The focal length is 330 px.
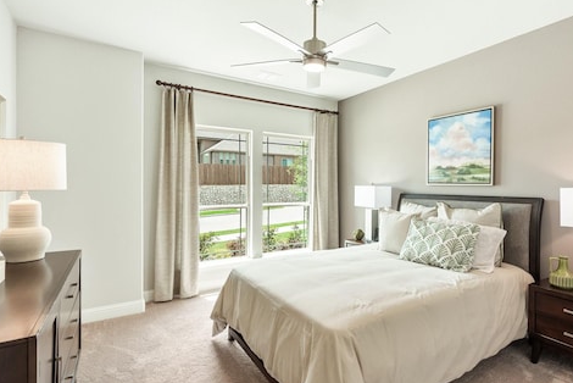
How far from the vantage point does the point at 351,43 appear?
213 cm

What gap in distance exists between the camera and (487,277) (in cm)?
229

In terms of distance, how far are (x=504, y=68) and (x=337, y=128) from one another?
2.62 meters

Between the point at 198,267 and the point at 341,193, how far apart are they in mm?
2383

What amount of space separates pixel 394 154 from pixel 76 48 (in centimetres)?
360

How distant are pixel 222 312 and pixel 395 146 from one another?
2.85m

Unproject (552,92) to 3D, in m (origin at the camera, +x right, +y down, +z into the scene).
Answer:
(2.27, -0.85, 2.52)

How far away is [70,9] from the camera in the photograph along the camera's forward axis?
2.83m

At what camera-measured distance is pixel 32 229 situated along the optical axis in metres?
2.08

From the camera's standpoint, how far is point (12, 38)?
310 cm

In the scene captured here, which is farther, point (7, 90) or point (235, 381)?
point (7, 90)

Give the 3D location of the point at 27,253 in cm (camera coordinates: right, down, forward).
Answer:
(-144, 35, 207)

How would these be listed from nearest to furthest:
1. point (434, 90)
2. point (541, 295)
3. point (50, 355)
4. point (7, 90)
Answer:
1. point (50, 355)
2. point (541, 295)
3. point (7, 90)
4. point (434, 90)

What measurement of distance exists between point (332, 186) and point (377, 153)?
3.15ft

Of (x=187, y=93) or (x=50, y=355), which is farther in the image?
(x=187, y=93)

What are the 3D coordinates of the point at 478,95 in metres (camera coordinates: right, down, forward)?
(1.96, -0.98, 3.11)

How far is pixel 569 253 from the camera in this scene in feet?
7.96

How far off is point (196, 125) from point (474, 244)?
3407mm

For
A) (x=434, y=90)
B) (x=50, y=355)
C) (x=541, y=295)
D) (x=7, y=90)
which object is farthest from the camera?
(x=434, y=90)

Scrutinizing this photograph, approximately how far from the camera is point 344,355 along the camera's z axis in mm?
1557

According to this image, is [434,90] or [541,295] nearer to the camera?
[541,295]

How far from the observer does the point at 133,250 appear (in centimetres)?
366

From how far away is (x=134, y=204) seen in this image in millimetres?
3671
